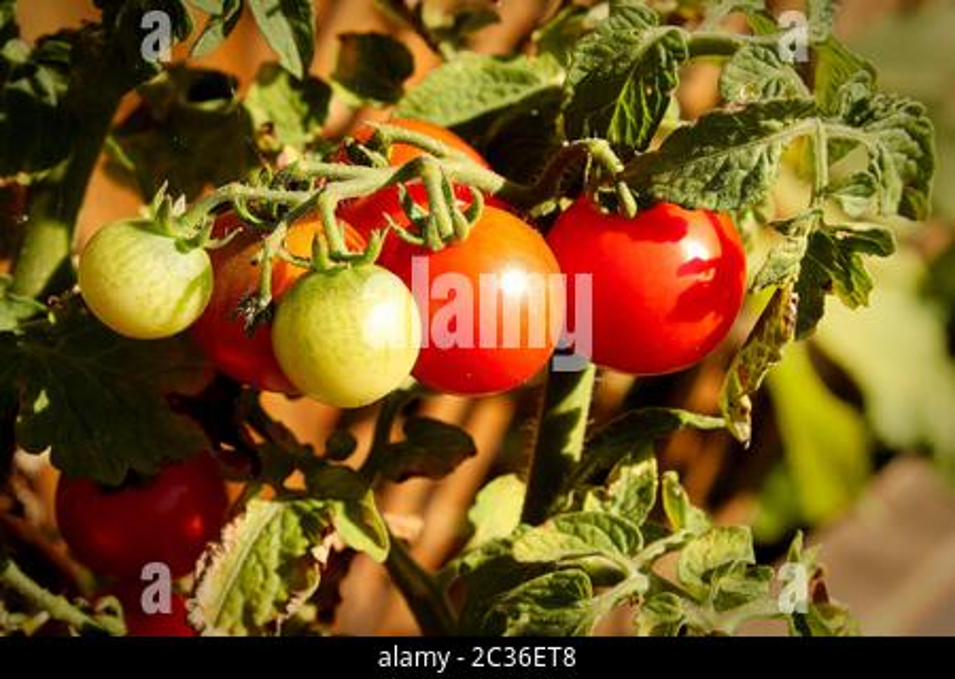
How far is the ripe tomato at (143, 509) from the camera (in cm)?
48.4
